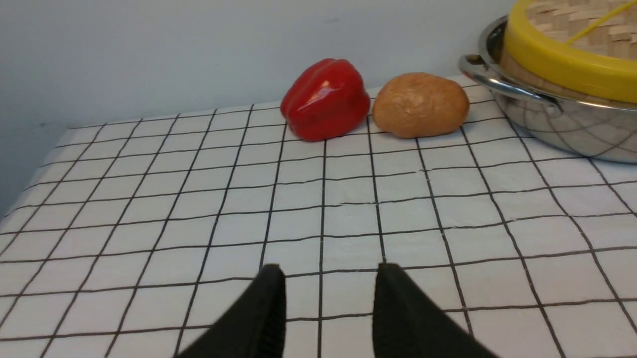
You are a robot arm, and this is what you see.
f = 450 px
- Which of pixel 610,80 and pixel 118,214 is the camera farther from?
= pixel 118,214
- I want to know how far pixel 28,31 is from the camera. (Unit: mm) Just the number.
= 502
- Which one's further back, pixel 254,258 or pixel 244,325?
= pixel 254,258
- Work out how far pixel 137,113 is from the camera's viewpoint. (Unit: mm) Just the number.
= 571
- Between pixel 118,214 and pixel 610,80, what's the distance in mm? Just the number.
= 418
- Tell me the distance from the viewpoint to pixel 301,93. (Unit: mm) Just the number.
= 455
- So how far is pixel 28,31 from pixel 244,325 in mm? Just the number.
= 558
